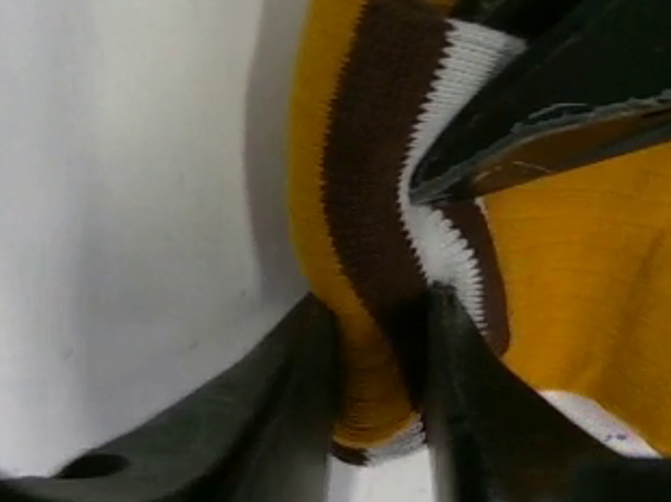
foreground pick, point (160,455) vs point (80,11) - Point (160,455).
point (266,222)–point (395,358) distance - 3.3 cm.
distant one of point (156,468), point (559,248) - Point (559,248).
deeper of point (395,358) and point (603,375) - Point (603,375).
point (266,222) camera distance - 15.0 cm.
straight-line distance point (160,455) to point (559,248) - 10.0 cm.
